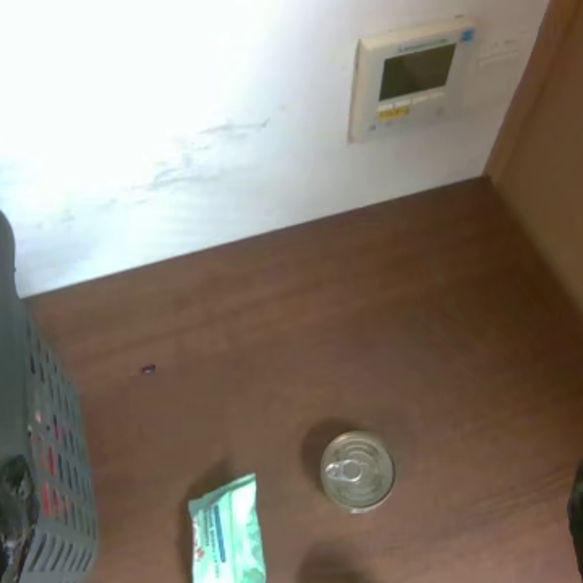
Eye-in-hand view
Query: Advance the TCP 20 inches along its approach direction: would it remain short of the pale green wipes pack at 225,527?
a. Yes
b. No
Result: b
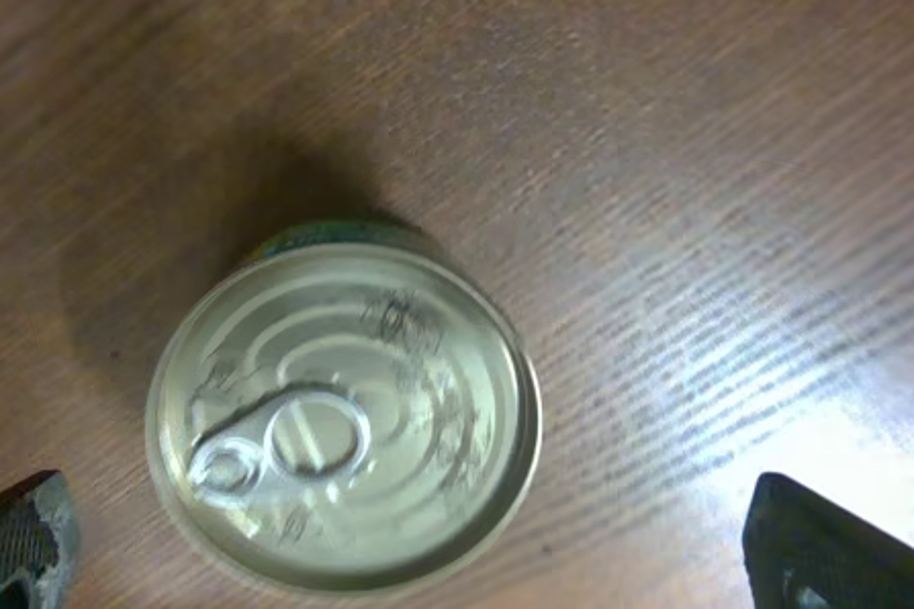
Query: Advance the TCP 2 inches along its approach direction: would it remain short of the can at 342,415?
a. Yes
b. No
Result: b
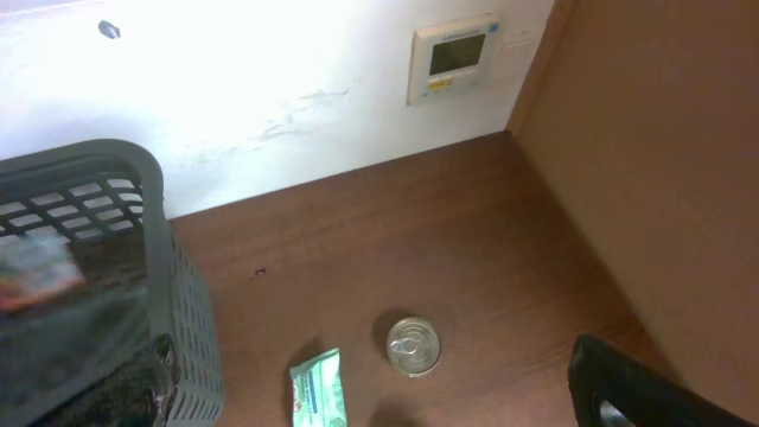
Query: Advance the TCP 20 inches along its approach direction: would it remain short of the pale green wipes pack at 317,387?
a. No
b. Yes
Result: a
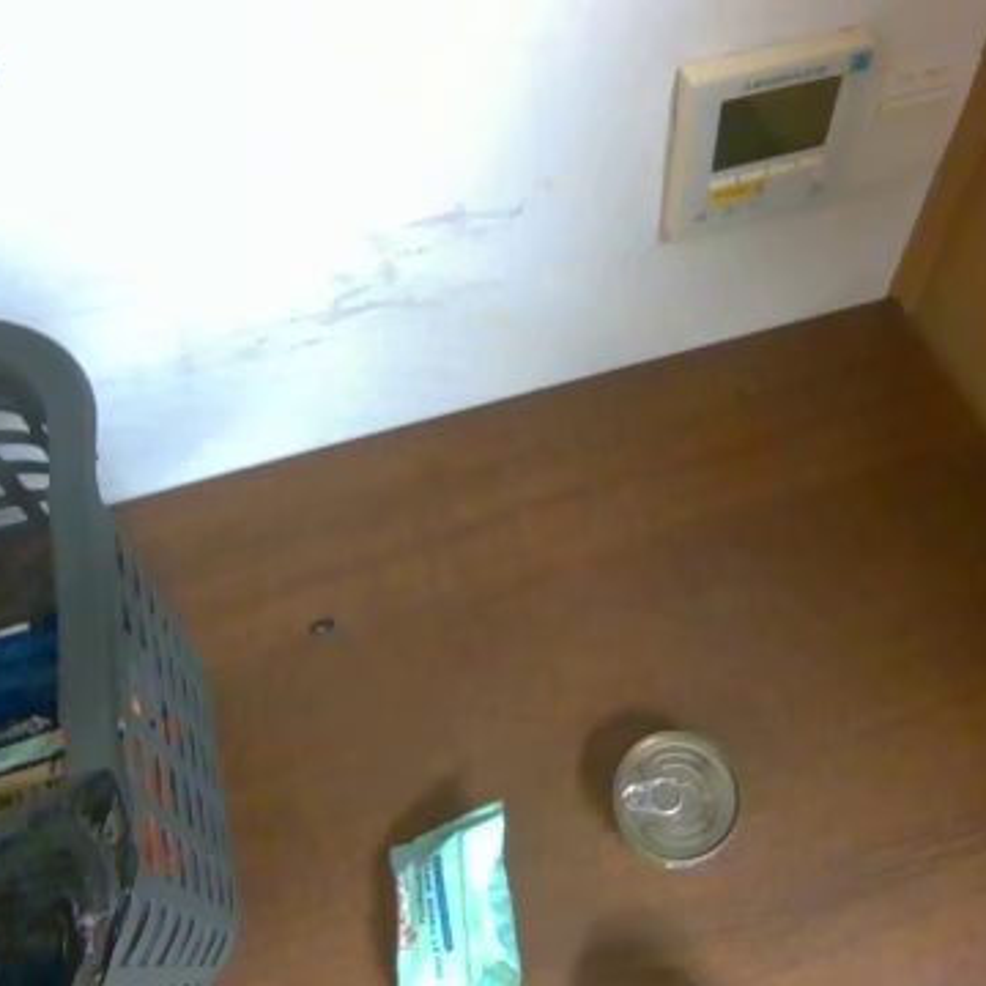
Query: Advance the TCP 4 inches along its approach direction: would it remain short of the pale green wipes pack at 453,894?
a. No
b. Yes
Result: b
